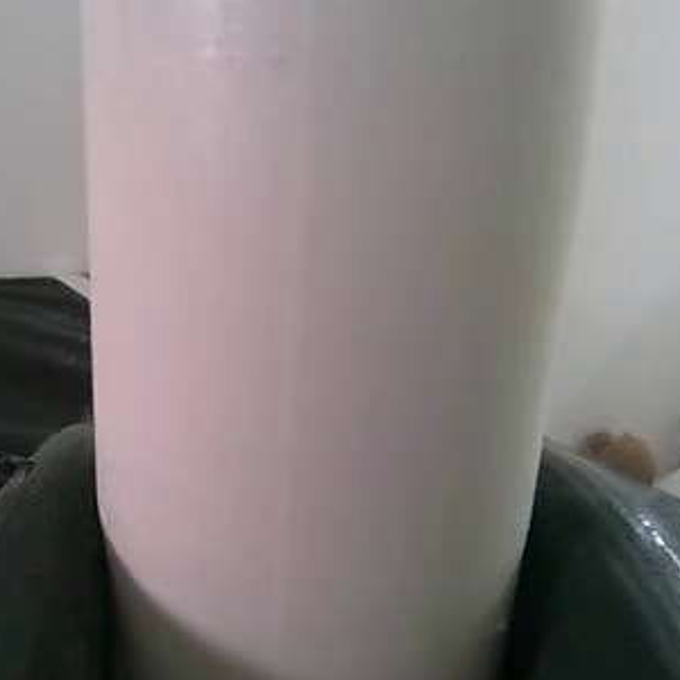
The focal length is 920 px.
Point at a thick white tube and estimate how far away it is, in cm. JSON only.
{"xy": [338, 44], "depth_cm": 5.4}
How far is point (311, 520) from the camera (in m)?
0.061
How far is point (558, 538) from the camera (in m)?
0.069
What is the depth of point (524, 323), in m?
0.061
